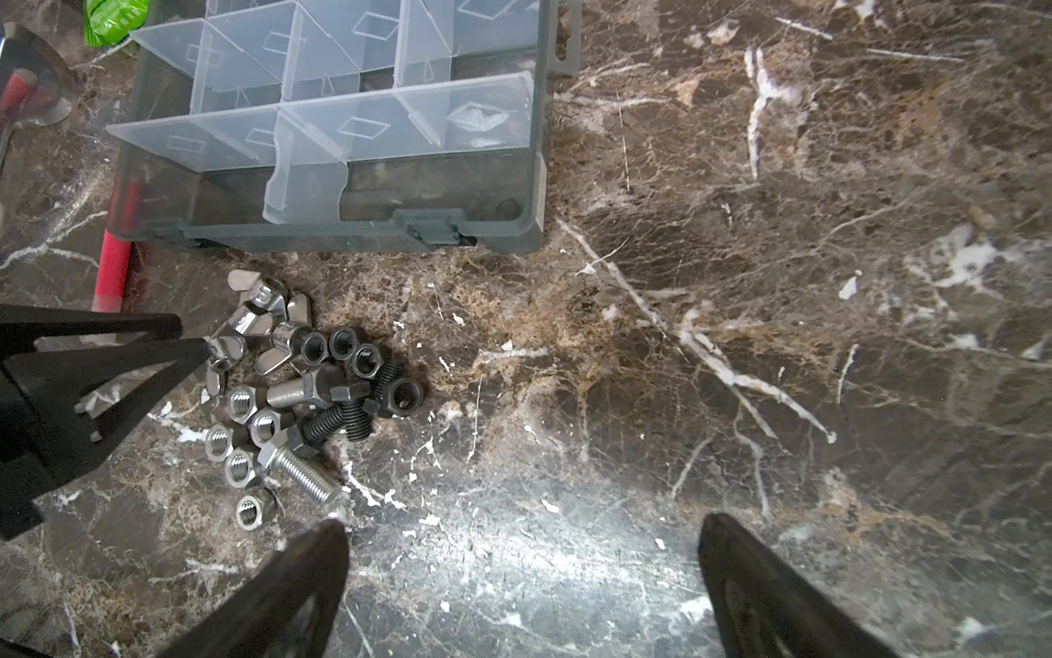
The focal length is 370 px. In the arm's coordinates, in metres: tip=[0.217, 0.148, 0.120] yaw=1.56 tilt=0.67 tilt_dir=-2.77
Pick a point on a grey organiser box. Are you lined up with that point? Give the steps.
Grey organiser box: at (342, 227)
Spot straight below the gripper: (582, 456)
Error right in the image ≈ -0.118 m
Error up in the image ≈ 0.115 m
Image right, in the arm's axes = (cos(yaw), sin(yaw)) = (cos(1.56), sin(1.56)) = (0.011, 1.000)
Image up, in the arm's axes = (-sin(yaw), cos(yaw)) = (-1.000, 0.011)
Move = error right × image right + error up × image up = -0.118 × (0.011, 1.000) + 0.115 × (-1.000, 0.011) = (-0.116, -0.117) m
Goal = tip + move = (0.217, 0.148) + (-0.116, -0.117) = (0.101, 0.031) m
Length of the move = √((-0.116)² + (-0.117)²) = 0.165 m
Lined up (within 0.02 m)? 0.165 ≥ 0.02, so no
